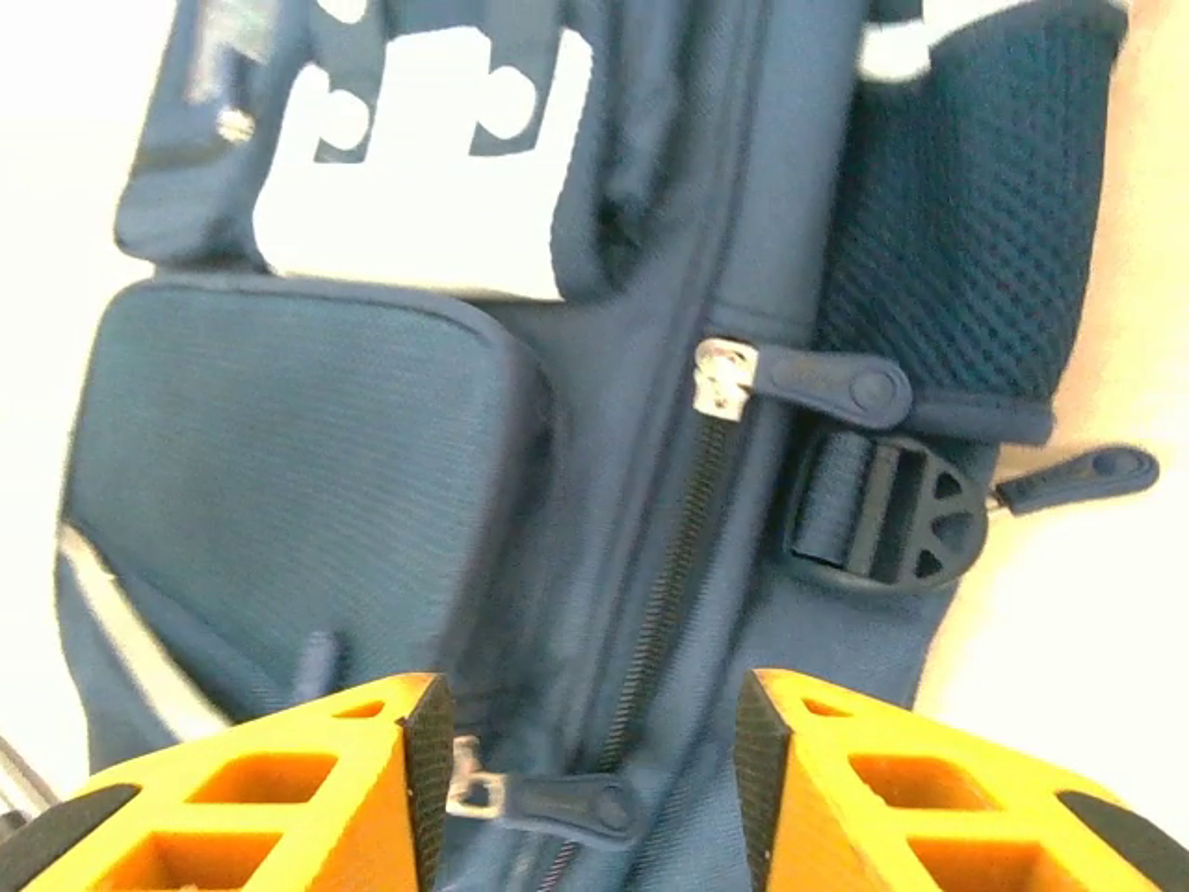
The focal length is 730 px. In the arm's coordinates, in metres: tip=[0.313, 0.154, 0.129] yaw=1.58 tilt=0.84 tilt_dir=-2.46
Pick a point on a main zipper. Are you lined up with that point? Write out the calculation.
Main zipper: pixel (679, 541)
Going straight down, the gripper lands at: (800, 646)
Error right in the image ≈ -0.015 m
Error up in the image ≈ 0.022 m
Image right, in the arm's axes = (cos(yaw), sin(yaw)) = (cos(1.58), sin(1.58)) = (-0.009, 1.000)
Image up, in the arm's axes = (-sin(yaw), cos(yaw)) = (-1.000, -0.009)
Move = error right · image right + error up · image up = -0.015 · (-0.009, 1.000) + 0.022 · (-1.000, -0.009) = (-0.022, -0.015) m
New position = tip + move = (0.313, 0.154) + (-0.022, -0.015) = (0.291, 0.139) m
Length of the move = √((-0.022)² + (-0.015)²) = 0.027 m
Lined up (within 0.02 m)? 0.027 ≥ 0.02, so no
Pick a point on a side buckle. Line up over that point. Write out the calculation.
Side buckle: pixel (888, 524)
Going straight down, the gripper lands at: (800, 646)
Error right in the image ≈ 0.021 m
Error up in the image ≈ 0.025 m
Image right, in the arm's axes = (cos(yaw), sin(yaw)) = (cos(1.58), sin(1.58)) = (-0.009, 1.000)
Image up, in the arm's axes = (-sin(yaw), cos(yaw)) = (-1.000, -0.009)
Move = error right · image right + error up · image up = 0.021 · (-0.009, 1.000) + 0.025 · (-1.000, -0.009) = (-0.025, 0.021) m
New position = tip + move = (0.313, 0.154) + (-0.025, 0.021) = (0.288, 0.175) m
Length of the move = √((-0.025)² + 0.021²) = 0.033 m
Lined up already (within 0.02 m)? 0.033 ≥ 0.02, so no
